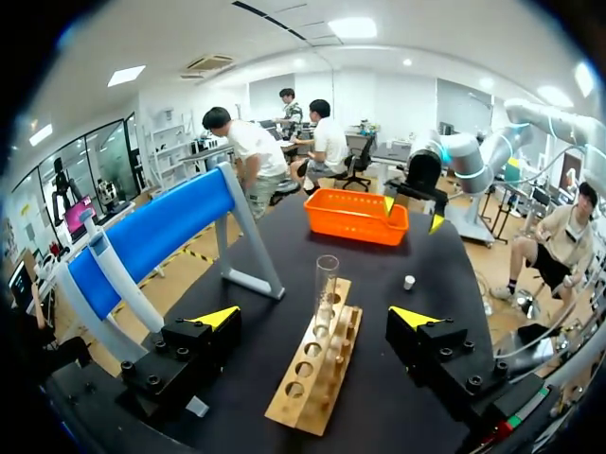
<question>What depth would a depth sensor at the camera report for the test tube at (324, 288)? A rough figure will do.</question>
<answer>0.19 m</answer>
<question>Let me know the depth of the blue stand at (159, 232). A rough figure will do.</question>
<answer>0.19 m</answer>
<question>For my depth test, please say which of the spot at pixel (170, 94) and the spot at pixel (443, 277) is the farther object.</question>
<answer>The spot at pixel (170, 94)</answer>
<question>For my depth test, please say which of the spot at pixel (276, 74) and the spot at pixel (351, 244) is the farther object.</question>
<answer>The spot at pixel (276, 74)</answer>
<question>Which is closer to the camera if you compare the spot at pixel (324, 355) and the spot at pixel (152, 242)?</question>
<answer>The spot at pixel (152, 242)</answer>
